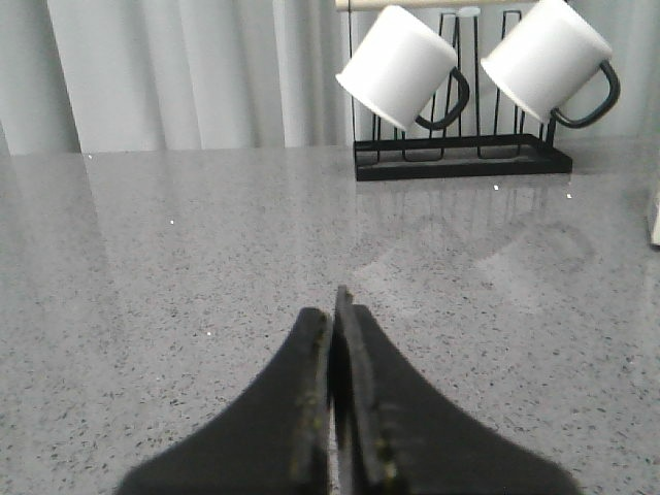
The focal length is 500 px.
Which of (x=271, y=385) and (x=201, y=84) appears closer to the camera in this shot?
(x=271, y=385)

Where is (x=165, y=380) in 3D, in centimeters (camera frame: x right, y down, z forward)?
(-8.2, 7.7, 25.3)

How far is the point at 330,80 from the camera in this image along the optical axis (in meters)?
0.688

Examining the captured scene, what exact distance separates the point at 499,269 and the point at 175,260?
0.768 ft

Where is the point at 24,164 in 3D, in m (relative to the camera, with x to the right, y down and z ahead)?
(-0.412, -0.081, 0.685)

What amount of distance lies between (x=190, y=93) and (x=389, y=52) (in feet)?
1.105

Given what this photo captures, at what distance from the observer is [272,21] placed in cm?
66.4

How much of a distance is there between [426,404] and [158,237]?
388 mm

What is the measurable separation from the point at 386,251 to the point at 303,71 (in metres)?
0.380

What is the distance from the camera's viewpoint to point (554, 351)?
0.258 metres

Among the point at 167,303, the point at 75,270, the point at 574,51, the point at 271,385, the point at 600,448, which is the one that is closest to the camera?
the point at 271,385

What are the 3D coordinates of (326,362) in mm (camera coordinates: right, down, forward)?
(-1, 25, 90)

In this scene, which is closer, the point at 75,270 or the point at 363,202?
the point at 75,270

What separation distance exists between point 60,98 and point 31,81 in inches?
1.55

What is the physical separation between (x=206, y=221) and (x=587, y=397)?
0.331 metres

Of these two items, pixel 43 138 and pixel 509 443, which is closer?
pixel 509 443

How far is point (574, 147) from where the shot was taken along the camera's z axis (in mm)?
632

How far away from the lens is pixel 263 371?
0.083 meters

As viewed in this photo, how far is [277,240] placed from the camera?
16.01 inches

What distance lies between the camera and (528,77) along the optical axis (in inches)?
18.80

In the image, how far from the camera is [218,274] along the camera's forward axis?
0.356m

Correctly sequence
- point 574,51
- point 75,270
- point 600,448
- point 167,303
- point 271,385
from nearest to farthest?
point 271,385 < point 600,448 < point 167,303 < point 75,270 < point 574,51

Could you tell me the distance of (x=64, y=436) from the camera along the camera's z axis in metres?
0.221
